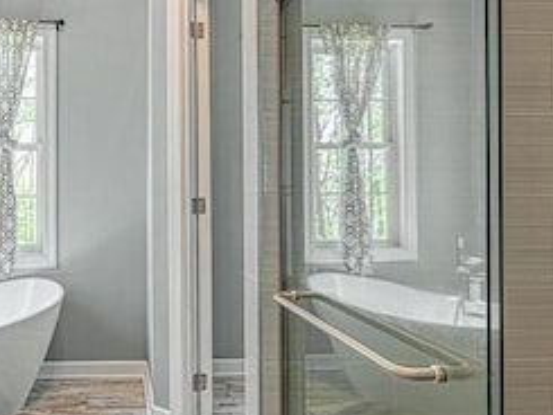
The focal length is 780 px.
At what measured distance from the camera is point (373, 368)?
159 cm

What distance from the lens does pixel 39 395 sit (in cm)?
431

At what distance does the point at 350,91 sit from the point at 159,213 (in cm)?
240

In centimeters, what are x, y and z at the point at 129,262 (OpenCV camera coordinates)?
(-93, 35, 485)

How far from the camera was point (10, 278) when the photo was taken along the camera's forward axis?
15.1ft

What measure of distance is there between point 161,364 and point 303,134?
2181mm

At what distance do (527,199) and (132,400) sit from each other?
9.37 ft

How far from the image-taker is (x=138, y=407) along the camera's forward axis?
4.19 m

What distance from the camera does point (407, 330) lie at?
1474 mm

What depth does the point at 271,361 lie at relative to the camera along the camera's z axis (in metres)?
2.14

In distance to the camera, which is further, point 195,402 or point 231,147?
point 231,147

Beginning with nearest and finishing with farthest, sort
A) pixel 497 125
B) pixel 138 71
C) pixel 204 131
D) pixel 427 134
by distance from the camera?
pixel 497 125 < pixel 427 134 < pixel 204 131 < pixel 138 71

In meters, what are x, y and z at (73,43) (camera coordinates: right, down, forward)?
(-1.28, -1.03, 4.76)

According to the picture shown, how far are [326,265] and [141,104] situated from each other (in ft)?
10.7

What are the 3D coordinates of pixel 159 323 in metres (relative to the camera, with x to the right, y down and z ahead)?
(-0.60, 0.58, 3.89)

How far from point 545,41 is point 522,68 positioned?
0.30 feet

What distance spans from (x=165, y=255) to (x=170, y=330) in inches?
14.5

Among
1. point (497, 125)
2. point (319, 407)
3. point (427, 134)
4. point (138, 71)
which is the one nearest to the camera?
point (497, 125)

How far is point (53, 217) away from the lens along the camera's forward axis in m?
4.76

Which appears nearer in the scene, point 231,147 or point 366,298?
point 366,298

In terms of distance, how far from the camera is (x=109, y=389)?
4536mm

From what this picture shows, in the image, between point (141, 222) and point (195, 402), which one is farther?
point (141, 222)

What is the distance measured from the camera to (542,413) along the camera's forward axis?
2.14 metres
